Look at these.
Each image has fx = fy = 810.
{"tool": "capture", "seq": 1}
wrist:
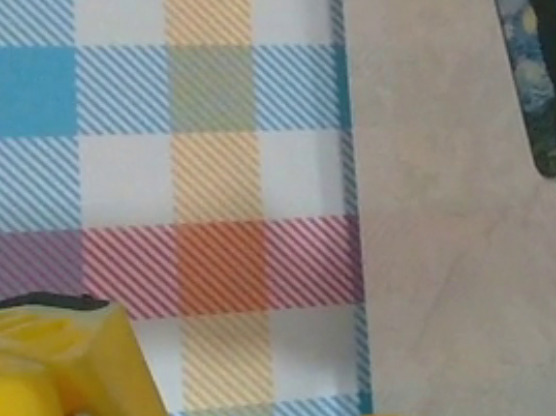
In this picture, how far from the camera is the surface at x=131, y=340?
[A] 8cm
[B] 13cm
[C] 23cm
[B]
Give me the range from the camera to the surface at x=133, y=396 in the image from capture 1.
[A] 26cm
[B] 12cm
[B]
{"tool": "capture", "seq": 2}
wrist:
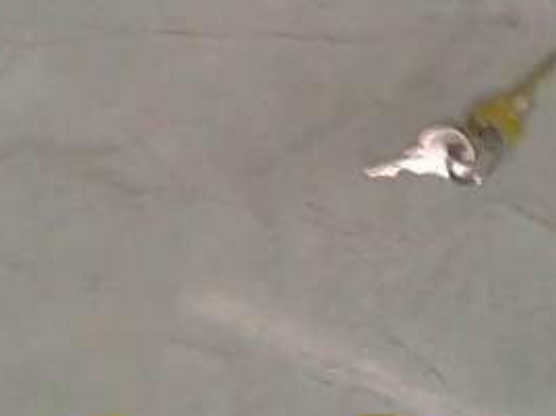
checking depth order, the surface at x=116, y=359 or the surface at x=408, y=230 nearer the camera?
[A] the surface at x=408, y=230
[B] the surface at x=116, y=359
[A]
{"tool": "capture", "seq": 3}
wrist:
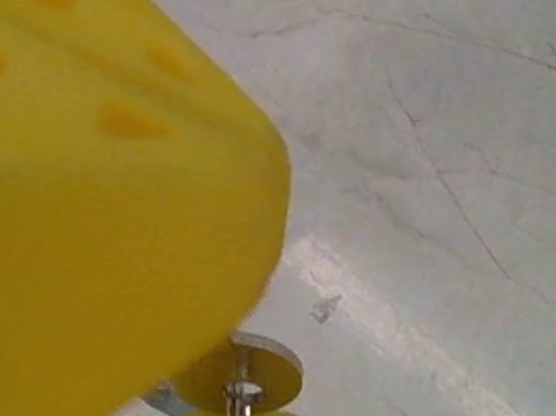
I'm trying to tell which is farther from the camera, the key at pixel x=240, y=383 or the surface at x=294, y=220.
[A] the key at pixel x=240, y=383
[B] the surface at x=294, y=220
[B]
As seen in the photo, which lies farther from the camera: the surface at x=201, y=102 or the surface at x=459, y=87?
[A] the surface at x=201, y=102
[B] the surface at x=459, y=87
[B]
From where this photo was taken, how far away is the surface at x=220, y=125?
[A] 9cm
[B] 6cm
[B]
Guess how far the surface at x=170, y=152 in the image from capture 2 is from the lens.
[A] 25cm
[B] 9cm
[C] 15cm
[A]
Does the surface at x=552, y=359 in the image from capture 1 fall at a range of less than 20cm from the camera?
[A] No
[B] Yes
[A]
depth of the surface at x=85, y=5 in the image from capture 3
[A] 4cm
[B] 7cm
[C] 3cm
[B]
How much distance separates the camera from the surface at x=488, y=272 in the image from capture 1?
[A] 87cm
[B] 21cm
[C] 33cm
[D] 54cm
[D]
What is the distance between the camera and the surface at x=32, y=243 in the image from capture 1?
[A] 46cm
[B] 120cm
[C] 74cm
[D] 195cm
[C]
